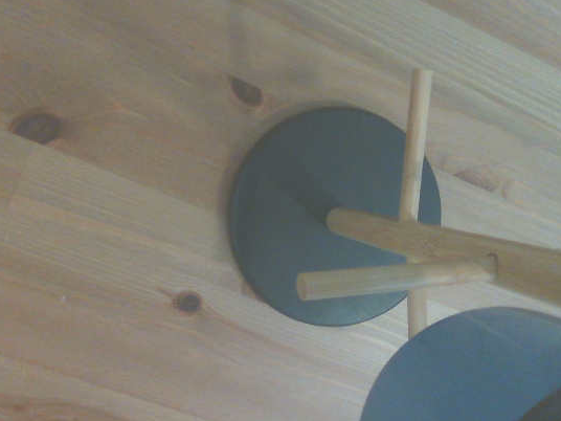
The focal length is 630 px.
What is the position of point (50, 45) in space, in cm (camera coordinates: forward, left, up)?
(41.4, 15.0, 10.8)

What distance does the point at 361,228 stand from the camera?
37.9cm

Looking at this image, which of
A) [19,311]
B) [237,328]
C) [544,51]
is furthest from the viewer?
[544,51]

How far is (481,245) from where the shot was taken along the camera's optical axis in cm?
25.6

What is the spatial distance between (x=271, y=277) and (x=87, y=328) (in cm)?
13.1

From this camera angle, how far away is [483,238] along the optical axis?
0.857ft

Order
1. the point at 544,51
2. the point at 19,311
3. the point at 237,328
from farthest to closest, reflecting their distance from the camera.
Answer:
the point at 544,51
the point at 237,328
the point at 19,311

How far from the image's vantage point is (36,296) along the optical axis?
42.3 cm

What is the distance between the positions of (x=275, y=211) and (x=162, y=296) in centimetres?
9.9

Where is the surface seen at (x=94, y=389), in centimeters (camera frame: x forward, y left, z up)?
(43.5, 12.8, -12.3)

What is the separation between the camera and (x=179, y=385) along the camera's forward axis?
1.470ft

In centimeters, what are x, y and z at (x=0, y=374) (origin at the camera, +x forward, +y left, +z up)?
(42.2, 18.6, -10.9)

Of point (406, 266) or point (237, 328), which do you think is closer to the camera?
point (406, 266)

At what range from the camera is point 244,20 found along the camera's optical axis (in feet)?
1.439

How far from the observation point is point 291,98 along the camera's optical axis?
17.71 inches

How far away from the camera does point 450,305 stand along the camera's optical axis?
488 millimetres

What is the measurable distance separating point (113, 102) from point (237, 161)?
9.2 centimetres

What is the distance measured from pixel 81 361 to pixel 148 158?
5.76 inches

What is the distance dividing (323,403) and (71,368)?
18.3 centimetres

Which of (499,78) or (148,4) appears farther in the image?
(499,78)

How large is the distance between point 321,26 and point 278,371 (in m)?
0.250

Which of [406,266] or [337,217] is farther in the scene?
[337,217]

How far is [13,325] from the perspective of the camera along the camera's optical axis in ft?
1.383
